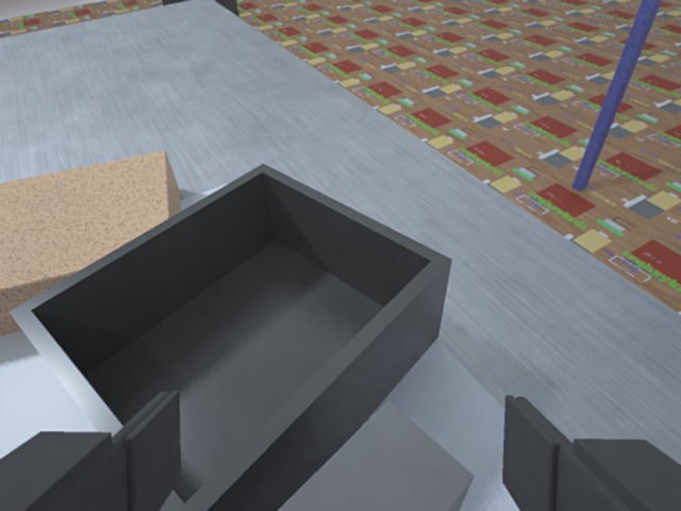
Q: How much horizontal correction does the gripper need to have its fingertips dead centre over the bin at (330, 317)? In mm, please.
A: 106
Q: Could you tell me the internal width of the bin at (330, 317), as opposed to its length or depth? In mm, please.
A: 126
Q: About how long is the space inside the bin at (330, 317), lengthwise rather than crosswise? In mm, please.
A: 143
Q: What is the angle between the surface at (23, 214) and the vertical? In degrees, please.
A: 90
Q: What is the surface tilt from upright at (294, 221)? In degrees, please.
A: 0
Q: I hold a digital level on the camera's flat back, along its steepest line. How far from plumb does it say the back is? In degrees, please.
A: 44
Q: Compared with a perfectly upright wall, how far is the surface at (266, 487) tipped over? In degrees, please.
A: 0
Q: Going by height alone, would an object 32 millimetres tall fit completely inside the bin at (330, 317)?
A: Yes.
